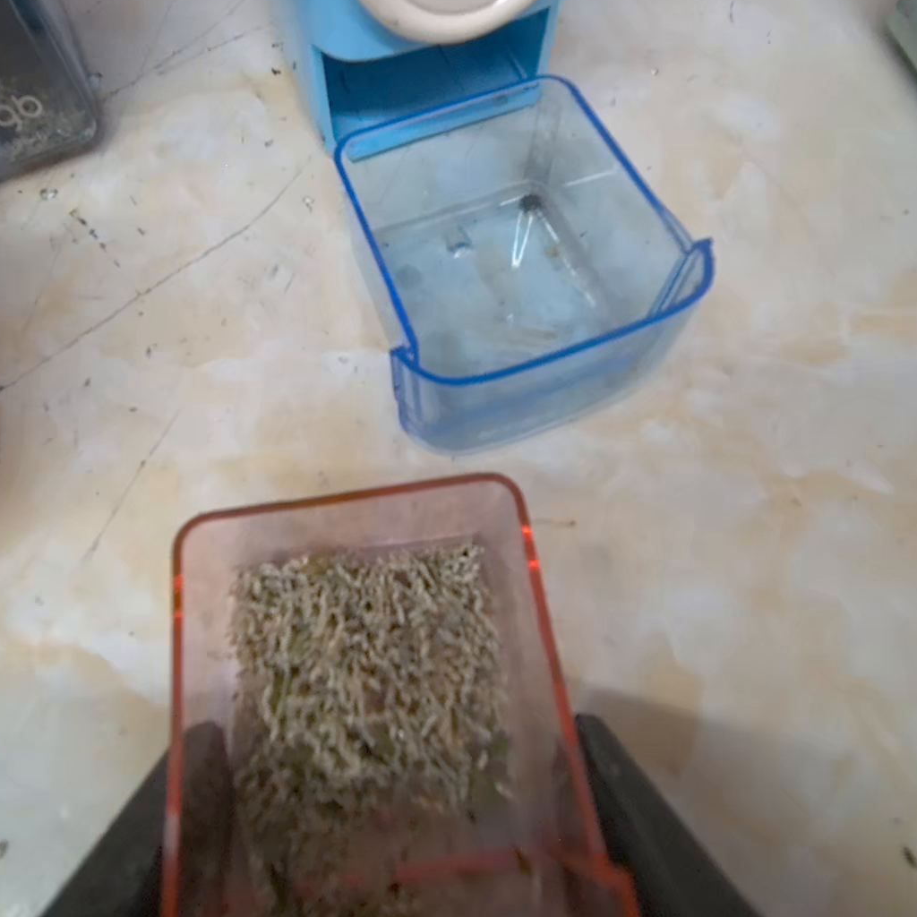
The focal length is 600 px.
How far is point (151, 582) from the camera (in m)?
0.11
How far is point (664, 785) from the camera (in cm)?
9.7
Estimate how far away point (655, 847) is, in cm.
6.8
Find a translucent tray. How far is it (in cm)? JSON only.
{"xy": [536, 275], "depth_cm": 13.3}
